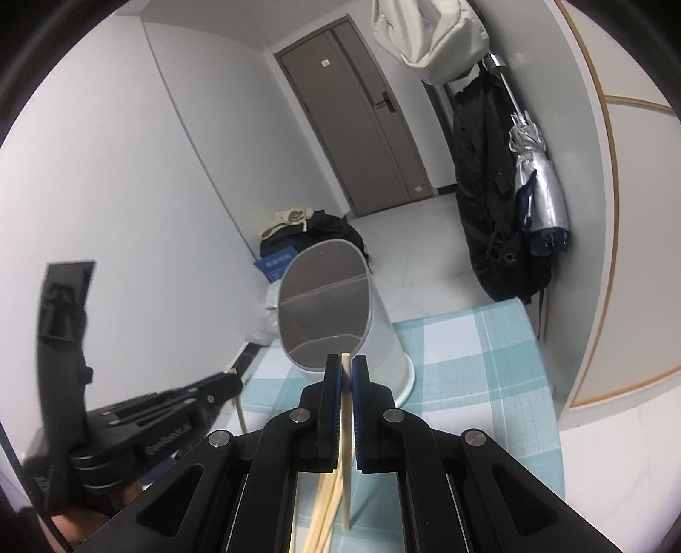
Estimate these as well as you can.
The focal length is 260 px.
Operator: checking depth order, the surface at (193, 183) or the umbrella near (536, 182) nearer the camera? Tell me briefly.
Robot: The umbrella near (536, 182), by the look of it.
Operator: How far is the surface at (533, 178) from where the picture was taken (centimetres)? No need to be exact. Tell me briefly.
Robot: Estimated at 28 cm.
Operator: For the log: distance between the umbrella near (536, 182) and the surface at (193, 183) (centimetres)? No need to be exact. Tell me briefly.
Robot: Around 140 cm, point to point.
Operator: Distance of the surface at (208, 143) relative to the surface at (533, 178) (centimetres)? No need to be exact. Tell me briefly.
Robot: Best guess: 158 cm.
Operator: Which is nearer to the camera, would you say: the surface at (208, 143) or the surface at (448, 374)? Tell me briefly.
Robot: The surface at (448, 374) is nearer the lens.
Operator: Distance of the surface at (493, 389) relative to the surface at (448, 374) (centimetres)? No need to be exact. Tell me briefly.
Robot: I get 6 cm.
